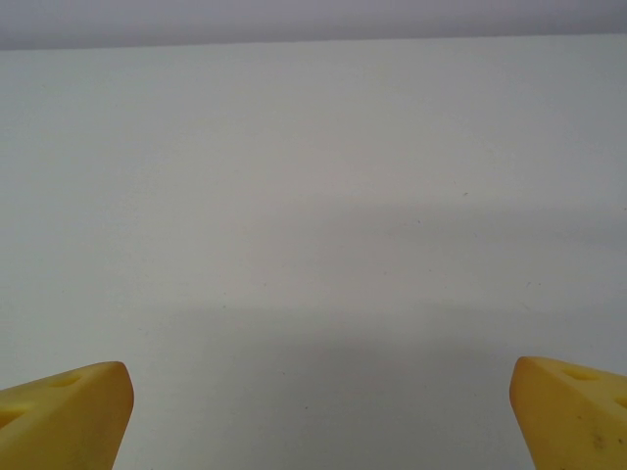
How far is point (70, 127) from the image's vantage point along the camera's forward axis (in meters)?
0.302

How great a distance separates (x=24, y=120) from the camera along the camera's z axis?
12.30 inches

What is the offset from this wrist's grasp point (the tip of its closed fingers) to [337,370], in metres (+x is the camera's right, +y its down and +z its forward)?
(0.008, 0.023, 0.071)

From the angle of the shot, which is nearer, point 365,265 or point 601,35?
point 365,265

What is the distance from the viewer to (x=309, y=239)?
8.45 inches

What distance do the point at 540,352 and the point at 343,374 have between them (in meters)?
0.087

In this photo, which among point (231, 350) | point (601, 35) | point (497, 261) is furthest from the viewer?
point (601, 35)

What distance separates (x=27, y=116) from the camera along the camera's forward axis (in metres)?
0.318

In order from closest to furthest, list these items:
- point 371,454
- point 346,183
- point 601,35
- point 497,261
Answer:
point 371,454 → point 497,261 → point 346,183 → point 601,35

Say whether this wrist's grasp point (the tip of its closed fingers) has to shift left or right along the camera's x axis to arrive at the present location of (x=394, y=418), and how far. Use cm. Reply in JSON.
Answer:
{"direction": "right", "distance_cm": 3.0}

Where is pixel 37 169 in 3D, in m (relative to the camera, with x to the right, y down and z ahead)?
(-0.197, -0.046, 0.268)

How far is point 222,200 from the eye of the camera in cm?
23.8

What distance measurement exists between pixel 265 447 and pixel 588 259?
18.3cm

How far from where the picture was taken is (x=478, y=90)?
31.1cm

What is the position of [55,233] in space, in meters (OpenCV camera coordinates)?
(-0.156, 0.000, 0.227)

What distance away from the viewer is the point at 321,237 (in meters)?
0.215

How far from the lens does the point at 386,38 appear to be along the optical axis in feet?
1.357

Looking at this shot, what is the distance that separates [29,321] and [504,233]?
251 millimetres

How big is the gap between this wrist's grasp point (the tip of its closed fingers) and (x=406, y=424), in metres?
0.077

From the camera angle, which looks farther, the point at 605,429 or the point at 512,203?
the point at 512,203

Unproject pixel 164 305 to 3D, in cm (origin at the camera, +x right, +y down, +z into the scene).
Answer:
(-7.6, 3.5, 19.1)

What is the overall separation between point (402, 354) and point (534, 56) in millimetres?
322

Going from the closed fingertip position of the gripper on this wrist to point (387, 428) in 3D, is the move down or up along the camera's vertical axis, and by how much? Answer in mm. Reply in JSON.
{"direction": "down", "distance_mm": 40}

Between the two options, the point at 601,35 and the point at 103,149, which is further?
the point at 601,35

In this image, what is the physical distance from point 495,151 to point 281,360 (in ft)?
0.652

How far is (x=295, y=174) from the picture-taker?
0.252 metres

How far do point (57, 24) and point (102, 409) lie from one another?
0.499m
